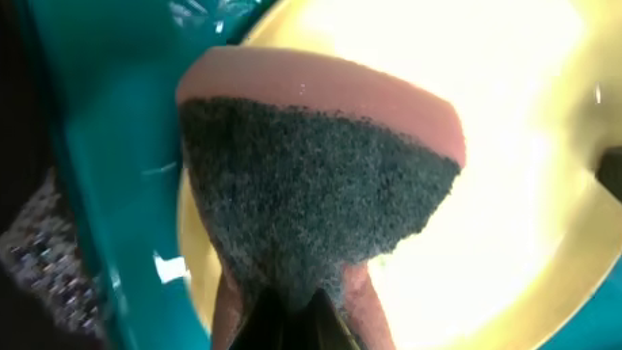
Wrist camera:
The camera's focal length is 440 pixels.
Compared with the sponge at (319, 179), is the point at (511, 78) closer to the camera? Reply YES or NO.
NO

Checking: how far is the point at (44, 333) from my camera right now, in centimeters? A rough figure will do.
about 15 centimeters

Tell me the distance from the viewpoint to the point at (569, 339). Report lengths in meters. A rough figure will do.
about 0.24 meters

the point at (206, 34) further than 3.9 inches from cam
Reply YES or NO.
YES

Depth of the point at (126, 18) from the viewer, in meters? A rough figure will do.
about 0.12 meters

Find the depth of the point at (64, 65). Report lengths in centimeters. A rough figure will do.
about 12 centimeters

